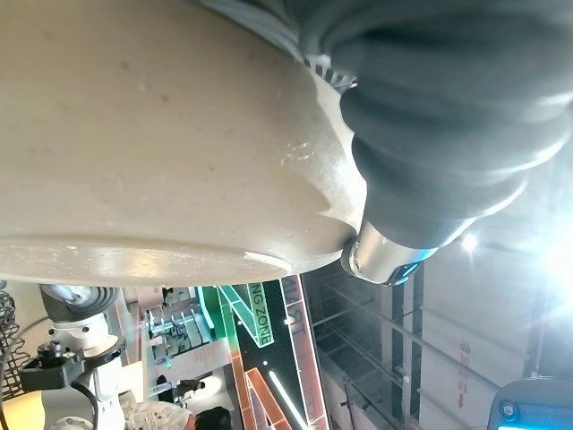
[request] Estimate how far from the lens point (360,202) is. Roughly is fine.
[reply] Approx. 0.11 m.
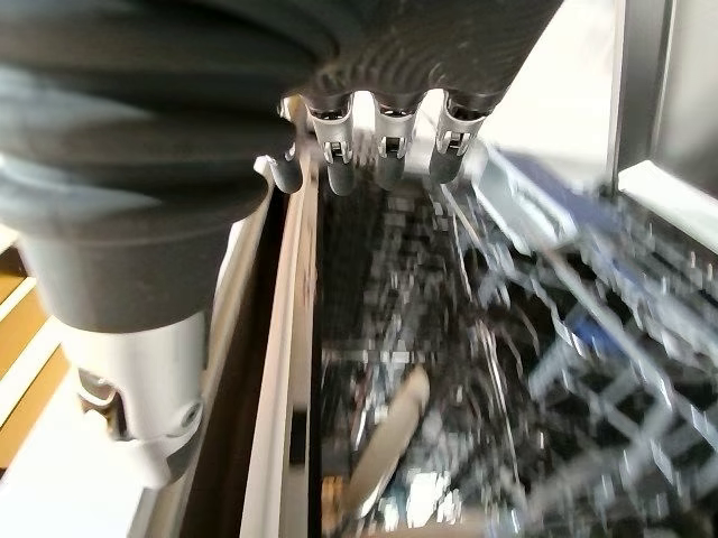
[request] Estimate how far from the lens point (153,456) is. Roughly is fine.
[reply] Approx. 0.09 m.
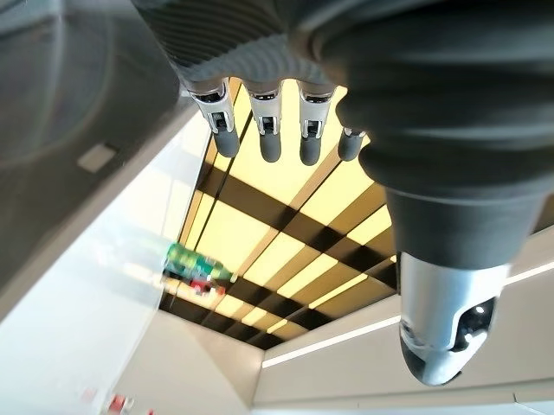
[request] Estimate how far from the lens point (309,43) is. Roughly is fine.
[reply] Approx. 0.06 m.
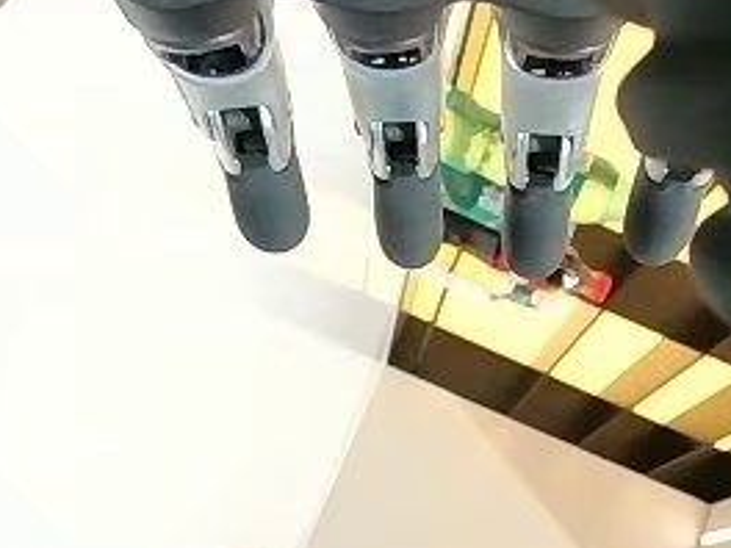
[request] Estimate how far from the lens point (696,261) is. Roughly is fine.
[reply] Approx. 0.07 m.
